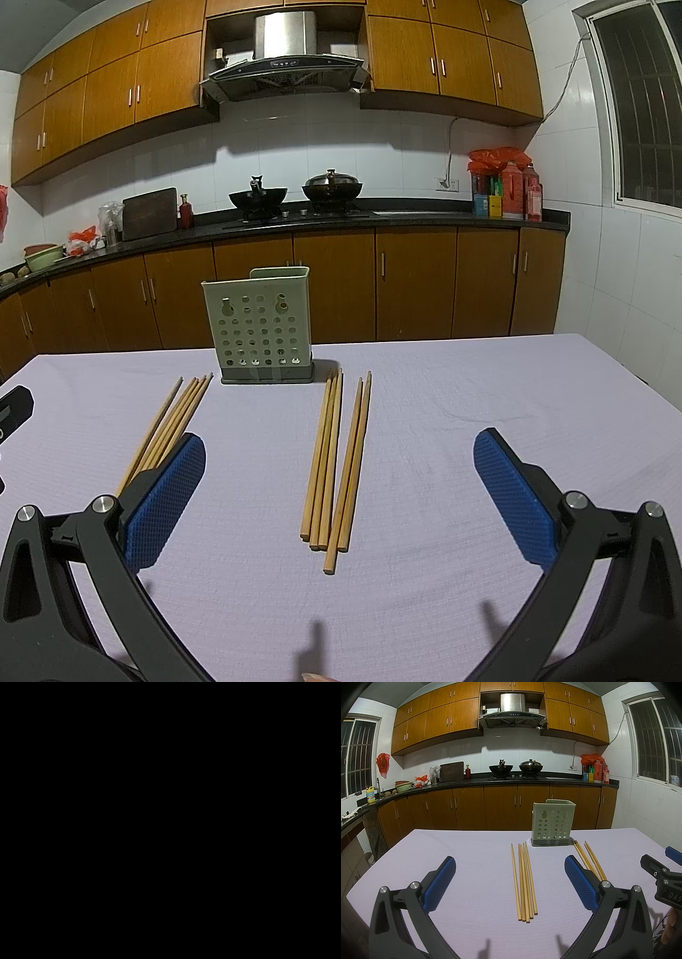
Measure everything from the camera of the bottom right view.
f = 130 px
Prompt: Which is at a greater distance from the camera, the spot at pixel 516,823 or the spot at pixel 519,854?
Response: the spot at pixel 516,823

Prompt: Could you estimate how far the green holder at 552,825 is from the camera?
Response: approximately 0.40 meters

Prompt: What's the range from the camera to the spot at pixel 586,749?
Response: approximately 1.80 meters

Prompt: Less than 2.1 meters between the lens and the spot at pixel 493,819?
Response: yep

